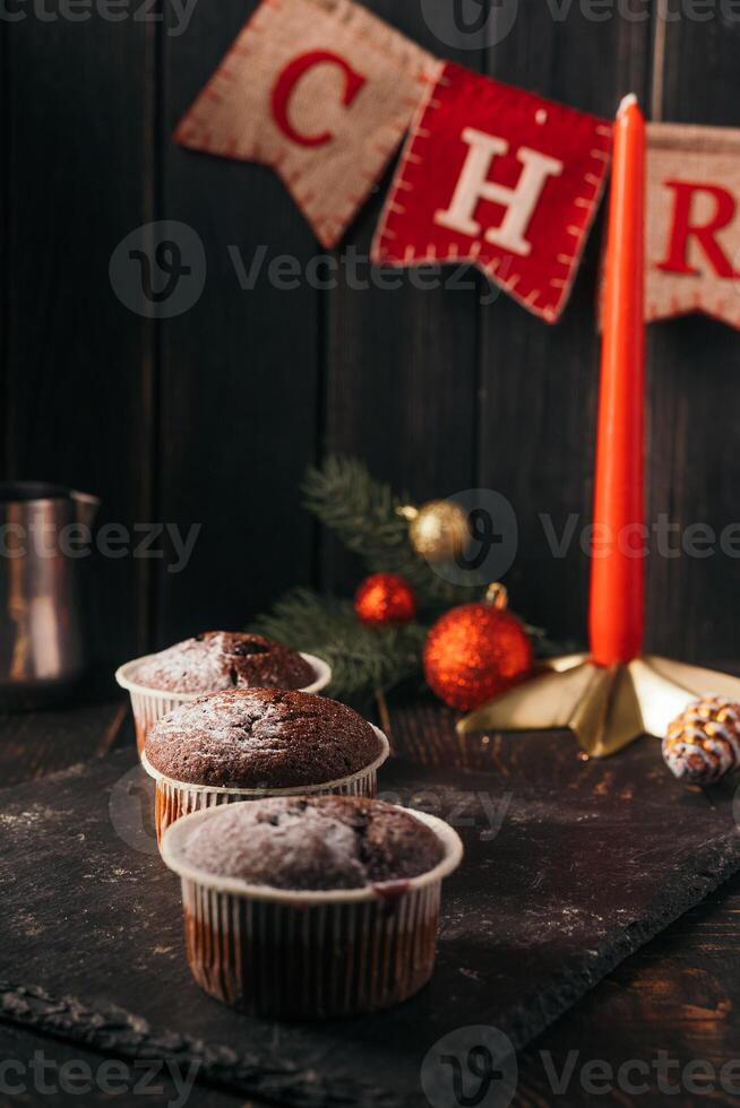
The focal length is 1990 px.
As seen in the photo, which lies farther from the camera: the gold christmas ornament seen at (x=437, y=529) or the chocolate muffin seen at (x=313, y=844)?
Answer: The gold christmas ornament.
As seen in the photo, which lies farther from the camera: the red taper candle seen at (x=620, y=408) or the paper muffin liner seen at (x=310, y=936)?
Answer: The red taper candle.
What's the biggest dimension of the chocolate muffin seen at (x=313, y=844)?
Answer: 6.8cm.
I'm curious how wide the green fir sprig seen at (x=379, y=554) is.
Answer: 9.9cm.
Please compute the straight-line distance between the gold christmas ornament seen at (x=437, y=529) and the green fir sprig seen at (x=379, y=554).
Answer: 4.5cm.
Looking at the red ball ornament seen at (x=476, y=652), how wide is it?
Answer: 4.6cm.
Determine the length of the red taper candle seen at (x=620, y=408).
Answer: 21.3cm.
Planning a pinch grasp: is the gold christmas ornament seen at (x=437, y=529) narrower than the 1cm finger gap?
Answer: No.
